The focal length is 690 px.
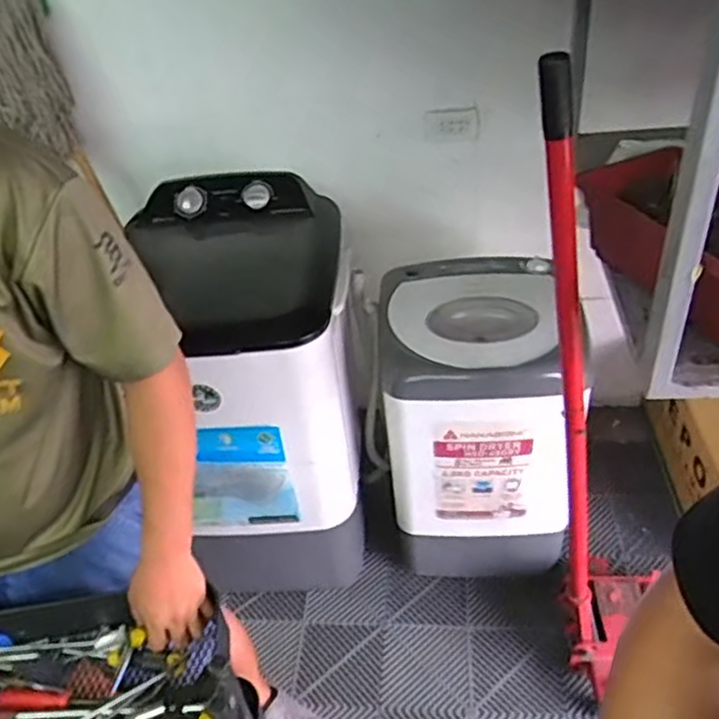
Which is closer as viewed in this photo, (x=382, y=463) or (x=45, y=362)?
(x=45, y=362)

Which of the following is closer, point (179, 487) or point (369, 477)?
point (179, 487)

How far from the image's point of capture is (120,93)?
5.507 ft

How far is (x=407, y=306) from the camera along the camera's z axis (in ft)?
4.65

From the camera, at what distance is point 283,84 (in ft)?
5.17

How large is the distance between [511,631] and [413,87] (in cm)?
124.3

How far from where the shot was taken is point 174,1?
4.723 ft

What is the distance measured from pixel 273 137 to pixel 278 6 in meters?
0.41

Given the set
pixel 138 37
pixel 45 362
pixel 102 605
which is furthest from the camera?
pixel 138 37

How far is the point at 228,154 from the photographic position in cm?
181.6

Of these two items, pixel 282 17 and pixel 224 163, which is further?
pixel 224 163

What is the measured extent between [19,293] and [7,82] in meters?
1.06

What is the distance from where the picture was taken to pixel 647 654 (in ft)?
1.43

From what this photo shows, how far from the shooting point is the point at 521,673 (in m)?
1.53

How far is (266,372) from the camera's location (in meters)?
1.25

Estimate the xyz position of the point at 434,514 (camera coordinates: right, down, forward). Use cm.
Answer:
(17.0, 35.2, 157.0)

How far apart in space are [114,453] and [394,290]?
28.80 inches

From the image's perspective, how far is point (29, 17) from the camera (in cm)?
148.7

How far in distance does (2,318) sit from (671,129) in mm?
1297

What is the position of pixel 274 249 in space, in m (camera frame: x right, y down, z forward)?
(-0.183, -0.238, 1.497)

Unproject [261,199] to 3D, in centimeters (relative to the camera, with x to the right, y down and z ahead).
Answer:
(-21.0, -34.4, 148.8)

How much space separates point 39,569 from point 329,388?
588 millimetres

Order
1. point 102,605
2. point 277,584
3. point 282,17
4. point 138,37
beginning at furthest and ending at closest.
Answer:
point 277,584 > point 138,37 > point 282,17 > point 102,605
